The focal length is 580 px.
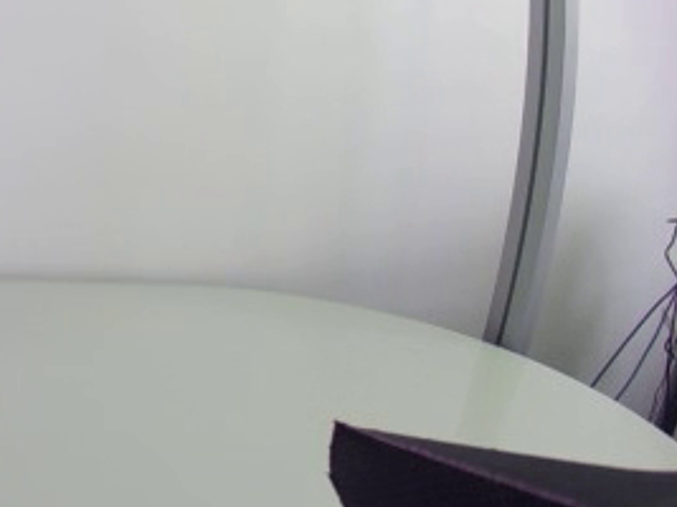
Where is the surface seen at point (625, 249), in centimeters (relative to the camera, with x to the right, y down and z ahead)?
(65.6, -1.8, 118.8)

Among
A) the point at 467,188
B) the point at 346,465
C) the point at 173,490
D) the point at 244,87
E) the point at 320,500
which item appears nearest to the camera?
the point at 346,465

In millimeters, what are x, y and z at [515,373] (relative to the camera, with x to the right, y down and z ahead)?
(216, 134, 653)

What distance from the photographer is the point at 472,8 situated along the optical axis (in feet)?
2.918

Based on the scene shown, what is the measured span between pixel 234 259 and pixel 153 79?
11.09 inches

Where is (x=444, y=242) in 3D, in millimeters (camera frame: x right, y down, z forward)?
(182, -20, 968)

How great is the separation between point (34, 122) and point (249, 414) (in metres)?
0.489

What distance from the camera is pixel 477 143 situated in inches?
37.38

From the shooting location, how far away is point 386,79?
2.807 ft

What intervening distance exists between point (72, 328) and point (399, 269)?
54.0 centimetres

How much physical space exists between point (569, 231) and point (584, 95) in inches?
10.43

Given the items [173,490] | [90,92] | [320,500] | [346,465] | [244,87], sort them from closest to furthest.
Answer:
1. [346,465]
2. [173,490]
3. [320,500]
4. [90,92]
5. [244,87]

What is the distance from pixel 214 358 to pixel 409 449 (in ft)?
1.651

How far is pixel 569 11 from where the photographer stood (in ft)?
2.031

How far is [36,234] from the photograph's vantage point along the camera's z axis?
703mm

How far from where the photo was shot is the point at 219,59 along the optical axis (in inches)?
29.51

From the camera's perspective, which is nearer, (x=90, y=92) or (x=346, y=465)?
(x=346, y=465)

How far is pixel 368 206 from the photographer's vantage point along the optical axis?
2.935 ft

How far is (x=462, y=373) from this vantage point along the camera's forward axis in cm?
63.1

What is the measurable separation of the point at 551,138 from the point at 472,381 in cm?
30.9

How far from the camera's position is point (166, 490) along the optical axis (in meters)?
0.347

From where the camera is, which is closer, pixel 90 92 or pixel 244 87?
pixel 90 92

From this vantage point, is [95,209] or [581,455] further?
[95,209]
